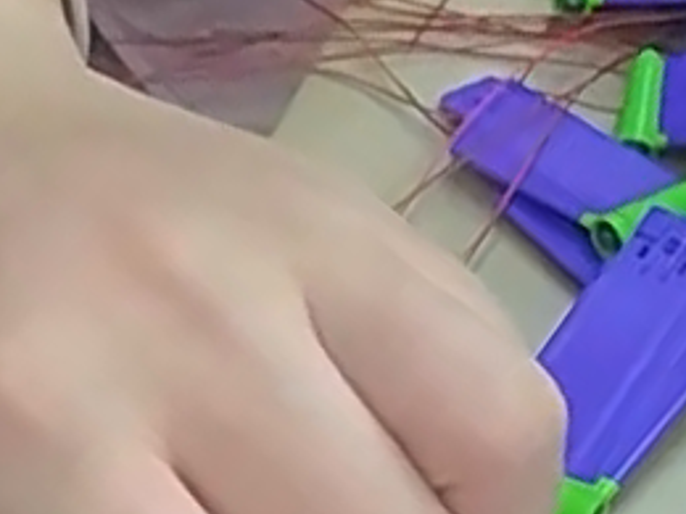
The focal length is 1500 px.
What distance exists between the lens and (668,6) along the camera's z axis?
43.3 cm

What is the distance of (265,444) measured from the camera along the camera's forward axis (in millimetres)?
162

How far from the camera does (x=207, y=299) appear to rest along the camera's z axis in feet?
0.544

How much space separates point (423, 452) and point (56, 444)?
3.9 centimetres

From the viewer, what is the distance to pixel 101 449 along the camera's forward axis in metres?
0.157

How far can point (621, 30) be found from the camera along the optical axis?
43.7cm

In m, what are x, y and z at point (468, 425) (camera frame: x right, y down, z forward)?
(0.014, 0.018, 0.162)

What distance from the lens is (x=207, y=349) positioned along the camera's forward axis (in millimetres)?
164

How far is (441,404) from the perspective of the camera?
163mm

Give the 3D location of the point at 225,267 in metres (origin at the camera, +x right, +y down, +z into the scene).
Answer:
(-0.013, 0.001, 0.168)

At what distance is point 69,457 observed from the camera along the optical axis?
0.509 feet

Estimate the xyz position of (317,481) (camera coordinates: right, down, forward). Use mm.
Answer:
(-3, 24, 161)

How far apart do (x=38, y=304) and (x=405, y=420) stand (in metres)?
0.041

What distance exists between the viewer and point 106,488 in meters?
0.155
